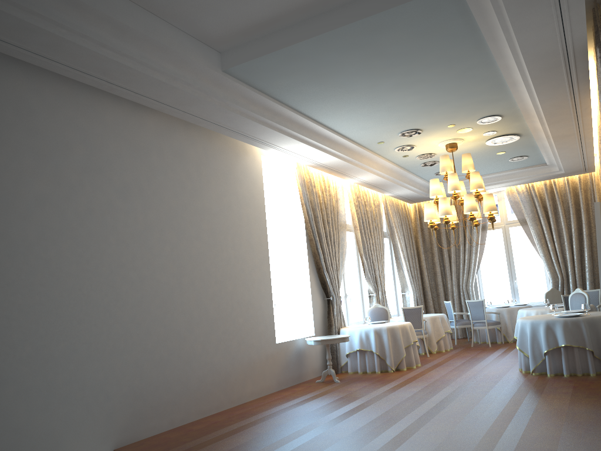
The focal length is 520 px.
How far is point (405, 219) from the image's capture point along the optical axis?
1509 cm

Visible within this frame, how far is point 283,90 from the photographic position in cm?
719

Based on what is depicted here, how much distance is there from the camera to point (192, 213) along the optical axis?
24.4 feet

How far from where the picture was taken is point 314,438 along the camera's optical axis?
5458 millimetres

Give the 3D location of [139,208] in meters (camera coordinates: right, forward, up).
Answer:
(-2.03, 6.59, 0.21)

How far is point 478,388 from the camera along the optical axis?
734 centimetres

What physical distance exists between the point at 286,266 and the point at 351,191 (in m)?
3.01

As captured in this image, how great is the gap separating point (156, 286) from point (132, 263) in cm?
47

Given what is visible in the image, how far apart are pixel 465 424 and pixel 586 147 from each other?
7.70 meters

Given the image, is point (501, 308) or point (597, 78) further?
point (501, 308)

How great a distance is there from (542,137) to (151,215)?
7915mm

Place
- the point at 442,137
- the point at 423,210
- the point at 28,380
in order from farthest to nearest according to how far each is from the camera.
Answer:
the point at 423,210, the point at 442,137, the point at 28,380

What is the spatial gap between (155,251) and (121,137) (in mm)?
1491

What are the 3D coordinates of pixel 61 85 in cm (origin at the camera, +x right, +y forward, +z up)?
(-268, 584, 157)

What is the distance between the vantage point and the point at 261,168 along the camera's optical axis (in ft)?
30.2

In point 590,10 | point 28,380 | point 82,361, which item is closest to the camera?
point 28,380

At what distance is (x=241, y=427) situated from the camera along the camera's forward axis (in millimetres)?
6263

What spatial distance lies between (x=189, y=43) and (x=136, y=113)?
4.41 ft

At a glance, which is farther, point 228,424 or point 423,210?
point 423,210

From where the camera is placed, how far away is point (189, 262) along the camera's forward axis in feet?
23.7

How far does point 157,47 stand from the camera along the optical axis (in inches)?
222

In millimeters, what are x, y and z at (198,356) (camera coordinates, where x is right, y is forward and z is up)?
(-1397, 7099, -1789)

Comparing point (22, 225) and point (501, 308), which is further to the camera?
point (501, 308)
